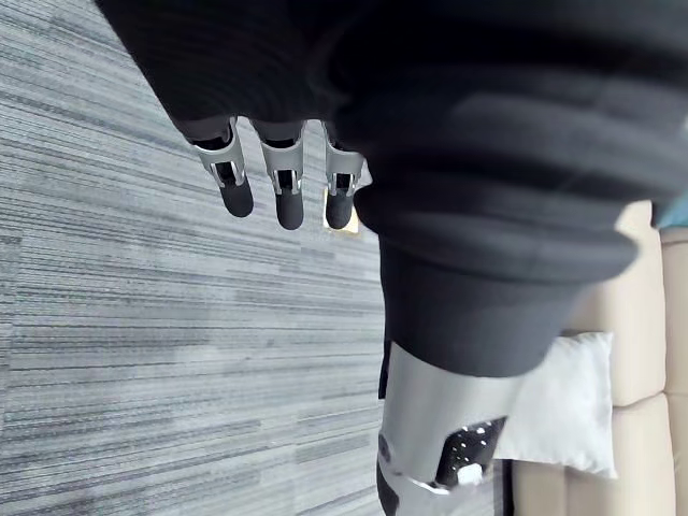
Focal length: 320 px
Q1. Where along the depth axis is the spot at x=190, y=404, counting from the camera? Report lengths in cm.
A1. 57.3cm.

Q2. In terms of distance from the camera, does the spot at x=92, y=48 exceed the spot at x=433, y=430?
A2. Yes.

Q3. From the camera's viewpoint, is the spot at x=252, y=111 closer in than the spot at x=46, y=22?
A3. Yes.

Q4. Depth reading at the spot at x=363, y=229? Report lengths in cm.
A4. 86.3cm.

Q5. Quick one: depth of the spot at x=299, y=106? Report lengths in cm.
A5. 7.6cm.

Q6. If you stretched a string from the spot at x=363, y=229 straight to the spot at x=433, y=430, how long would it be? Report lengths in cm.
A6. 79.5cm.

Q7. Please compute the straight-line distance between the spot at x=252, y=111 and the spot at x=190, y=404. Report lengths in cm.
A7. 62.0cm.

